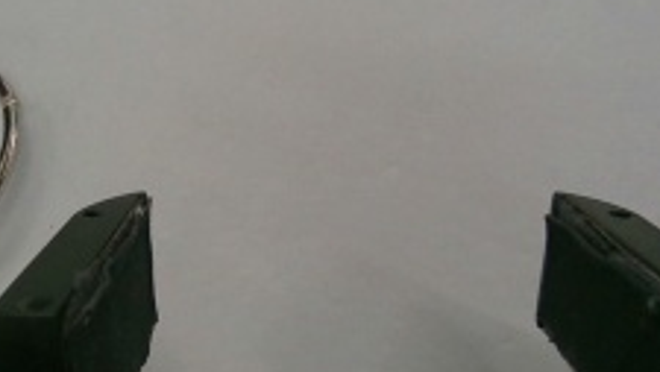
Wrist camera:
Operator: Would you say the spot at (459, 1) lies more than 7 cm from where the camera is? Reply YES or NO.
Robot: YES
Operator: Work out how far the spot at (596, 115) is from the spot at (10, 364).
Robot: 13.5 cm
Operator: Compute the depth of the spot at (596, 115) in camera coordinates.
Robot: 15.3 cm
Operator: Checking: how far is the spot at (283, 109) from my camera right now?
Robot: 15.7 cm
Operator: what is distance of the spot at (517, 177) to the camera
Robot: 14.5 cm
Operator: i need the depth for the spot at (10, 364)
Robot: 6.3 cm
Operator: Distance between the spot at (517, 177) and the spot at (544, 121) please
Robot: 1.7 cm
